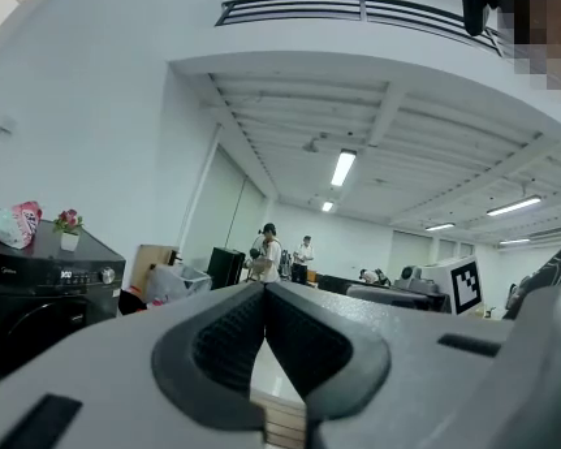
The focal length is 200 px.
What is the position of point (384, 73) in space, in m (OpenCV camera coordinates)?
(0.784, -1.038, 1.076)

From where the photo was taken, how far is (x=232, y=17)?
140.9cm

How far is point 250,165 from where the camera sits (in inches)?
154.99

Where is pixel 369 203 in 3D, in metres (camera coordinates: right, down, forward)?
(2.249, -0.477, 4.813)

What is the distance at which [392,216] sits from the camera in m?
5.38

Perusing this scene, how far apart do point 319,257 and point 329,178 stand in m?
2.80

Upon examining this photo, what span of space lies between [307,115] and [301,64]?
1.00 meters

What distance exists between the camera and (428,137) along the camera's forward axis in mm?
1915

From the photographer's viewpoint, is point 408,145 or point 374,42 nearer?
point 374,42

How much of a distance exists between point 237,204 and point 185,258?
1758 mm

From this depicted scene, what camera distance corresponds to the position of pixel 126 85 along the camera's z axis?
38.65 inches

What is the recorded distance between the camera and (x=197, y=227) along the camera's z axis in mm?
2782

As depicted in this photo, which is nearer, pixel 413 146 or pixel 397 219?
pixel 413 146

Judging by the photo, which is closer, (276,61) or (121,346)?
(121,346)

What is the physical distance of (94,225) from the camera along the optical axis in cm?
113.1

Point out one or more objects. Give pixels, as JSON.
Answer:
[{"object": "machine", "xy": [37, 309]}]

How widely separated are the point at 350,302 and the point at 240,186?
408.7cm

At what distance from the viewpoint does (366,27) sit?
38.70 inches
